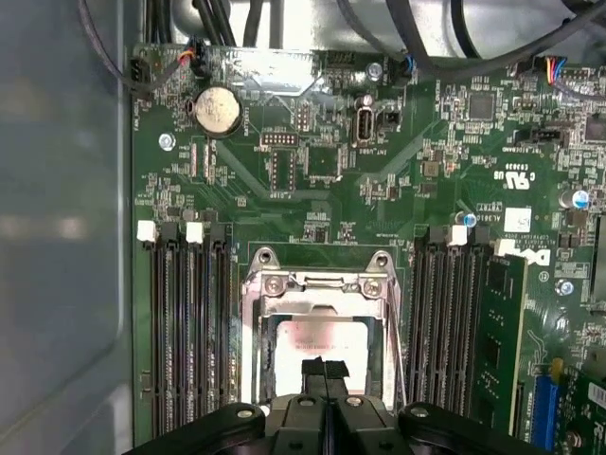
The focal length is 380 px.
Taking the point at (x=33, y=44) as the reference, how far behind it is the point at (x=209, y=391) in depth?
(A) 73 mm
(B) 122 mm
A
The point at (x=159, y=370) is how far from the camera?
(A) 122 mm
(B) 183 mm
B
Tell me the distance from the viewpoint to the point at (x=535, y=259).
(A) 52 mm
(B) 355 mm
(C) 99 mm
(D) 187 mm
D
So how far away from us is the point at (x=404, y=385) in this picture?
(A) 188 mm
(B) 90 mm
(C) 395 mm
A
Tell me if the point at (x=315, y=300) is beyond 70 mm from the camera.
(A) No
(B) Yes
B
